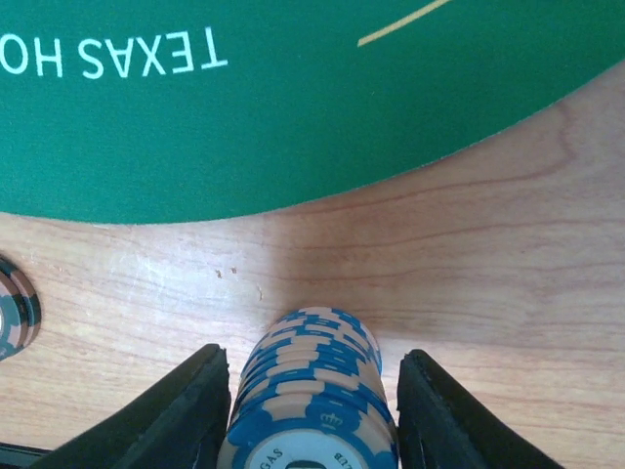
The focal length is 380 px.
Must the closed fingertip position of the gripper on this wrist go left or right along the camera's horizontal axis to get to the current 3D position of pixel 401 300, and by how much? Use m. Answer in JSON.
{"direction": "right", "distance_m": 0.027}

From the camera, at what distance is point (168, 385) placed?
0.220 ft

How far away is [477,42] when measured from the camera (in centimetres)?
9.8

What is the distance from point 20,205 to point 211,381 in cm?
9.4

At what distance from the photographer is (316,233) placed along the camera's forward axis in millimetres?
117

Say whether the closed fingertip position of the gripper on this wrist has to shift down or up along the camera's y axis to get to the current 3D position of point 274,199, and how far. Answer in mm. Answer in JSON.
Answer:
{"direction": "up", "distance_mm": 44}

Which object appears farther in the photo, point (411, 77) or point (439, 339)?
point (439, 339)

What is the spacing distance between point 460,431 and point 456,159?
7.4 cm

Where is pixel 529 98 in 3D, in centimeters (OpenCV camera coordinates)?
(5.7, -3.6, 10.0)

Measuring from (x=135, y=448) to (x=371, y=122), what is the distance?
0.296ft

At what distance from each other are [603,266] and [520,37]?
0.227ft

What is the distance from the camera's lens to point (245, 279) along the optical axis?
4.84 inches

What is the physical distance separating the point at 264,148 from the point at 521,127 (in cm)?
7.2

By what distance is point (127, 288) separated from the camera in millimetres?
128

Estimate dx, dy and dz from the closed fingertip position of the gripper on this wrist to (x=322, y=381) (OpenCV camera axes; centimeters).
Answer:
(0.1, -0.3, -1.7)

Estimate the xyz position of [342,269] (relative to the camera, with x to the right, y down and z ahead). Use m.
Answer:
(0.009, 0.011, 0.119)

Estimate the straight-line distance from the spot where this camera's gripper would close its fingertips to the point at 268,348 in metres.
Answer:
0.014

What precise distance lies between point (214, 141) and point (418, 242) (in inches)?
2.64

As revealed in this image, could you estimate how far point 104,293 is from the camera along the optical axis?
12.9 cm

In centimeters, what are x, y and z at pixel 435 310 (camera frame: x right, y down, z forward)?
(3.8, 2.4, 12.0)

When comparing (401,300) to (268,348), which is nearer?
(268,348)

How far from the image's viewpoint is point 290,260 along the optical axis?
12.0 centimetres

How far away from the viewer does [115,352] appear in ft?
0.442

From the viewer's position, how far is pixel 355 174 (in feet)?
0.358
